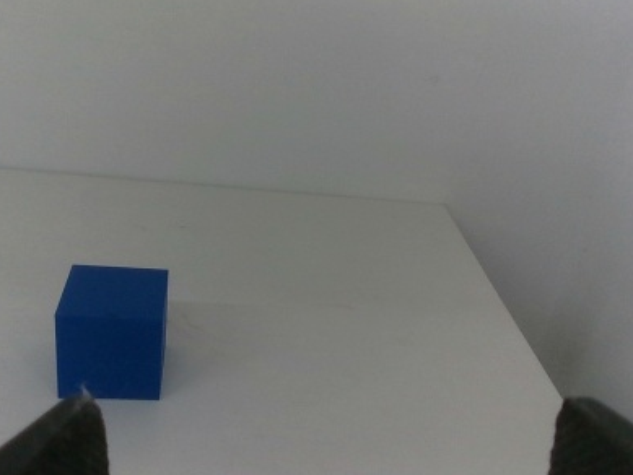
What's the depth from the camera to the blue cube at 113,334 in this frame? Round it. 0.36m
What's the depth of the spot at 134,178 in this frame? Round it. 0.64m
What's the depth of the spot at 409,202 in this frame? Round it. 0.68m
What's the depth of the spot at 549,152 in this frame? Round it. 0.66m
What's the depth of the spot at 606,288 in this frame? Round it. 0.65m
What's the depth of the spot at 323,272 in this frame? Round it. 0.54m
